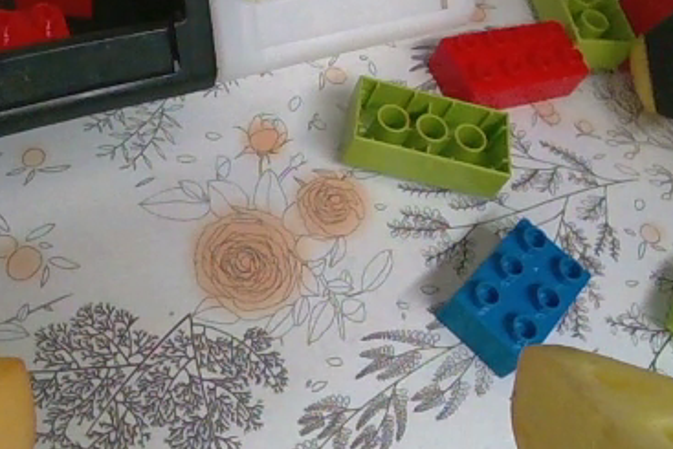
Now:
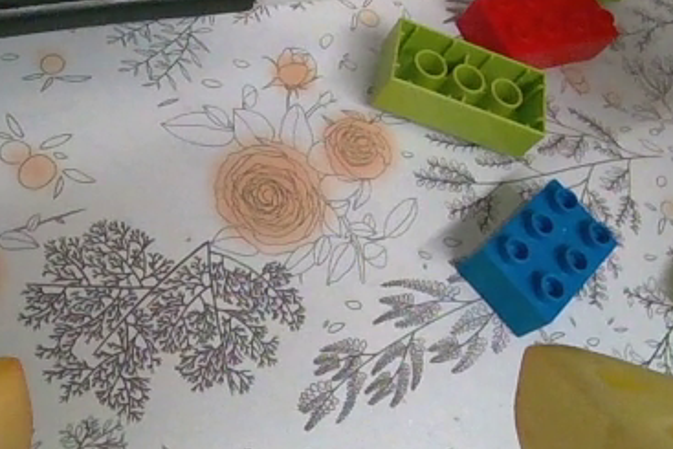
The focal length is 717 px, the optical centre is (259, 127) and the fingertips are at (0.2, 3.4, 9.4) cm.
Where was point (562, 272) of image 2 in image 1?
[535, 312]
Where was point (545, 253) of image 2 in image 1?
[516, 295]
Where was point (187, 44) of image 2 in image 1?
[161, 123]
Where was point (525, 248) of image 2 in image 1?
[495, 292]
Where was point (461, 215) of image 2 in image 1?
[437, 261]
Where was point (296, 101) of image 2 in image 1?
[268, 167]
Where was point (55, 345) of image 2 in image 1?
[49, 429]
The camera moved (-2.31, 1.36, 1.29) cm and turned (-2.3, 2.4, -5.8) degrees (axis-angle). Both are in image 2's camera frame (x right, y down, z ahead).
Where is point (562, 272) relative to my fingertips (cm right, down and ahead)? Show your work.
In image 1: (535, 312)
Lens distortion: small
Corrected for the turn = (535, 312) rotated by (2.3, -2.4, 5.8) degrees = (480, 304)
Shift in x = 480 − 562 = -82 px
Pixels from centre = 480 − 259 = 221 px
Depth = (focal length × move right − pixels from centre × move ahead) ÷ shift = (717 × (-2.31) − 221 × 1.29) ÷ (-82) = (-1656.27 − 285.09) ÷ (-82) = -1941.36 ÷ (-82) = 23.7 cm
Right of the camera = (x − centre x) × depth ÷ focal length = (562 − 259) × 23.7 ÷ 717 = 10.0 cm
Down from the camera = (y − centre y) × depth ÷ focal length = (272 − 127) × 23.7 ÷ 717 = 4.8 cm
Offset = (right, down, depth) − fingertips = (10.0, 4.8, 23.7) − (0.2, 3.4, 9.4) = (9.8, 1.4, 14.3) cm
Between the fingers? no
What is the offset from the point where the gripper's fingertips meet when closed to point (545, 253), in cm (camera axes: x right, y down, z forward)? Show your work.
In image 1: (516, 295)
Lens distortion: small
Corrected for the turn = (516, 295) rotated by (2.3, -2.4, 5.8) degrees = (464, 286)
Shift in x = 464 − 545 = -81 px
Pixels from centre = 464 − 259 = 205 px
Depth = (focal length × move right − pixels from centre × move ahead) ÷ shift = (717 × (-2.31) − 205 × 1.29) ÷ (-81) = (-1656.27 − 264.45) ÷ (-81) = -1920.72 ÷ (-81) = 23.7 cm
Right of the camera = (x − centre x) × depth ÷ focal length = (545 − 259) × 23.7 ÷ 717 = 9.5 cm
Down from the camera = (y − centre y) × depth ÷ focal length = (253 − 127) × 23.7 ÷ 717 = 4.2 cm
Offset = (right, down, depth) − fingertips = (9.5, 4.2, 23.7) − (0.2, 3.4, 9.4) = (9.3, 0.8, 14.3) cm
Between the fingers? no
